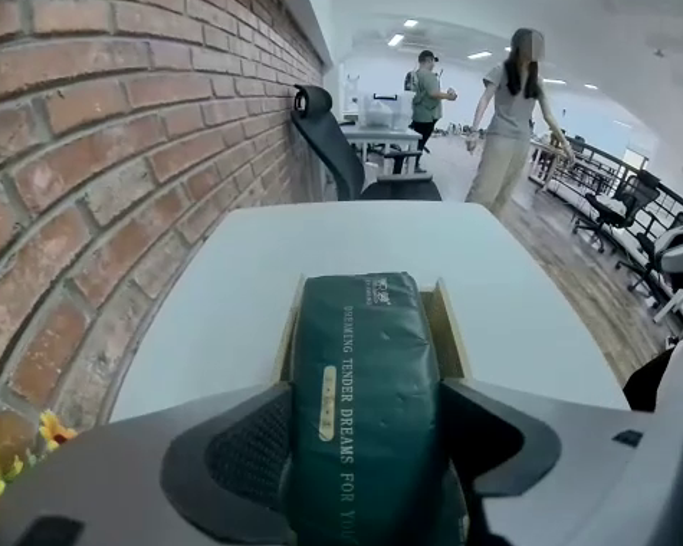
how far the wooden container seen at [447, 325] from pixel [394, 153]
(Unit: centimeters) A rough figure will do. Answer in JSON. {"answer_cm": 139}
What distance is pixel [419, 325] from the camera at (centimeters)? A rough figure will do. Answer in JSON. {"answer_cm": 10}
camera to the dark green packet seen at [371, 342] longer than camera to the white table seen at [516, 267]? Answer in JSON. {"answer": false}
is the wooden container seen at [447, 325] further away than 30 cm from cam
Answer in JSON. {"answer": false}
